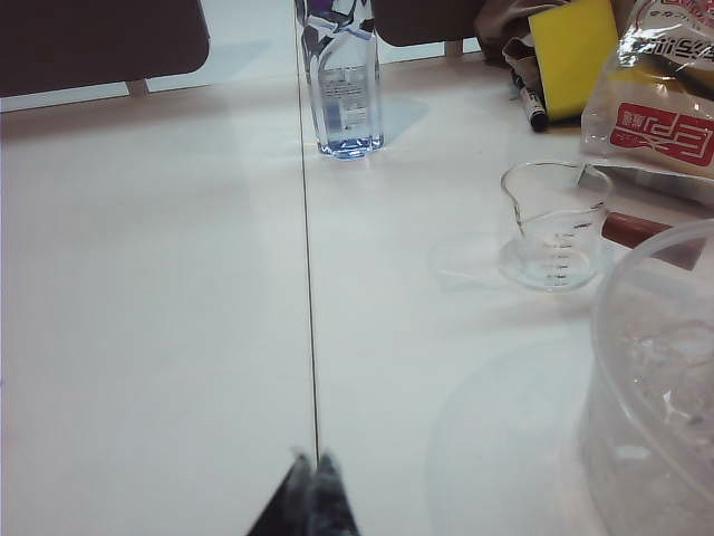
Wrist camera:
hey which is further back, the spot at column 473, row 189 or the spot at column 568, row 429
the spot at column 473, row 189
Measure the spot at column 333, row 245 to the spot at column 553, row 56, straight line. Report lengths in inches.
10.9 in
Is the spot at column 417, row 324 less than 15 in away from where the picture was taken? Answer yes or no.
yes
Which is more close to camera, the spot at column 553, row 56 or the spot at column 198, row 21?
the spot at column 553, row 56
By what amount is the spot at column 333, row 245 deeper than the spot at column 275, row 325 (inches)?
2.3 in
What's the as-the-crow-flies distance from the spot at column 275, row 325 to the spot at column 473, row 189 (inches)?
7.6 in
